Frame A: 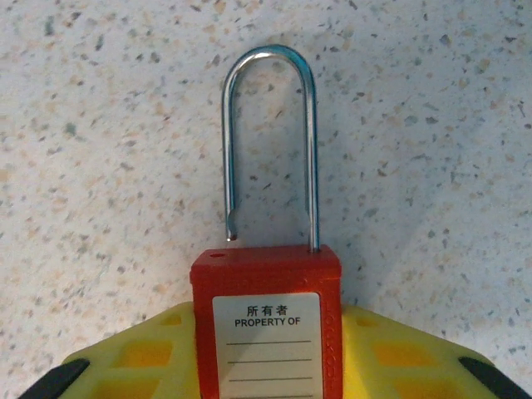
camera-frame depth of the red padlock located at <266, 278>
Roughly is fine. 8 cm
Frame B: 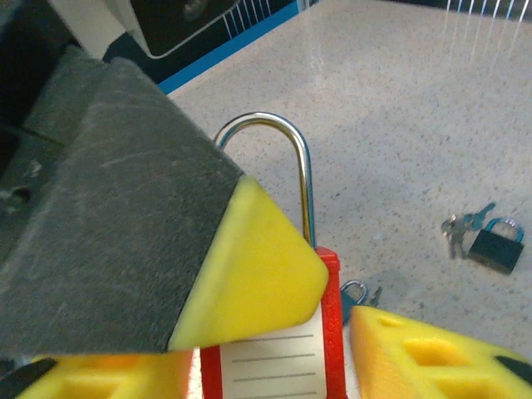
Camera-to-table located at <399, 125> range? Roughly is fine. 39 cm
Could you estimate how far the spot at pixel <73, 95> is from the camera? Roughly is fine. 6 cm
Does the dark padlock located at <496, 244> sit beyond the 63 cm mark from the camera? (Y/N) N
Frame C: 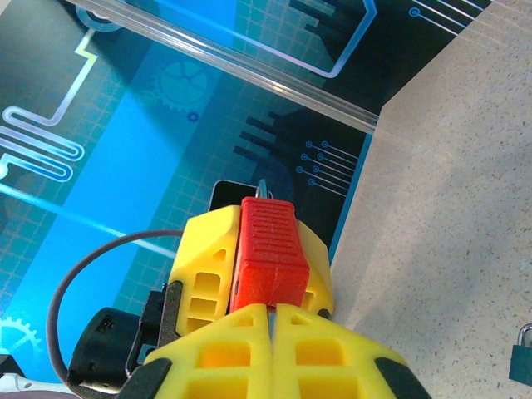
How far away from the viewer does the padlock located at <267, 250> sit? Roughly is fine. 10 cm
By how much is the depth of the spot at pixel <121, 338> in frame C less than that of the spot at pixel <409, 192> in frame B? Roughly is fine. 10 cm
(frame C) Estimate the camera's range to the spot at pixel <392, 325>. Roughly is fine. 40 cm
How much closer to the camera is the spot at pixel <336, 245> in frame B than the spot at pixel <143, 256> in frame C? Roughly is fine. 41 cm
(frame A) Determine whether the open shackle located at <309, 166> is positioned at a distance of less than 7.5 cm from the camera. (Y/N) N
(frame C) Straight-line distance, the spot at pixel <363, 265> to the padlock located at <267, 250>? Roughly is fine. 49 cm
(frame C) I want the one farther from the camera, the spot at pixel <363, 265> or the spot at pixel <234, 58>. The spot at pixel <234, 58>
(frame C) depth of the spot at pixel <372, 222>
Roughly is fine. 59 cm
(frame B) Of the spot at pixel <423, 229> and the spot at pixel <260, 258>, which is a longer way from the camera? The spot at pixel <423, 229>
